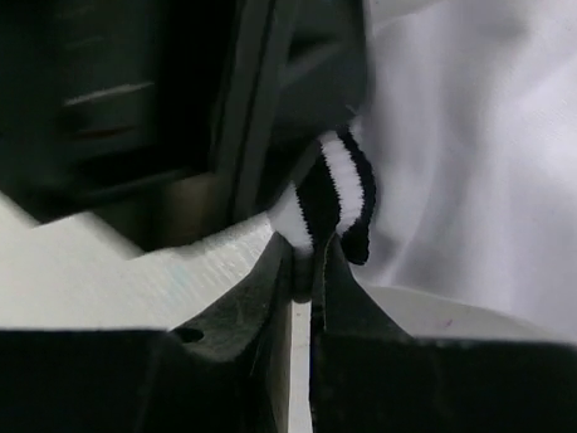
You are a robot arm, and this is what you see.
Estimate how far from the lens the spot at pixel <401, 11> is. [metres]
approx. 0.147 metres

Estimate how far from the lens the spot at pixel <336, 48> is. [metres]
approx. 0.101 metres

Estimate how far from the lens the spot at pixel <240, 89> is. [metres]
approx. 0.060 metres

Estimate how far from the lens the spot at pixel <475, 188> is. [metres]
approx. 0.145 metres

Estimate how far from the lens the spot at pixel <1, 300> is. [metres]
approx. 0.209 metres

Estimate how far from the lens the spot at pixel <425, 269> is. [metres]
approx. 0.151 metres

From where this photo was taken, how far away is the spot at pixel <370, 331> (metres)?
approx. 0.078 metres

